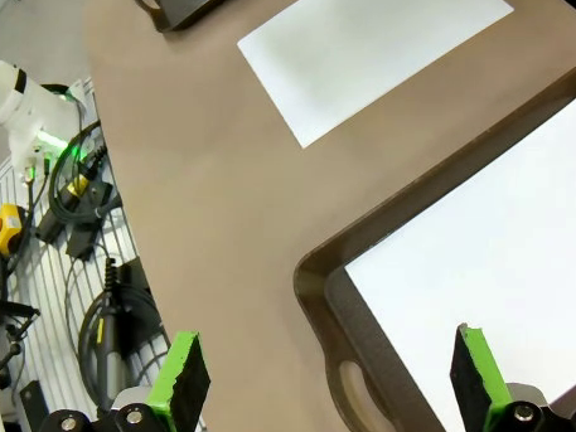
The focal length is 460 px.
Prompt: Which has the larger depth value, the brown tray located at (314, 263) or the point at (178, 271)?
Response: The point at (178, 271) is further.

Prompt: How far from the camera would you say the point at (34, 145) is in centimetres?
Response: Its depth is about 83.8 cm.

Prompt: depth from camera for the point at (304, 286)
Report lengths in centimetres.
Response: Roughly 42.1 cm from the viewpoint.

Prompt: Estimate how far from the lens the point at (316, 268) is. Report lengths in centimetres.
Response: About 42.7 cm.

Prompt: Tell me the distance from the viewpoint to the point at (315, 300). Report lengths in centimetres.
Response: The point at (315, 300) sits about 42.0 cm away.

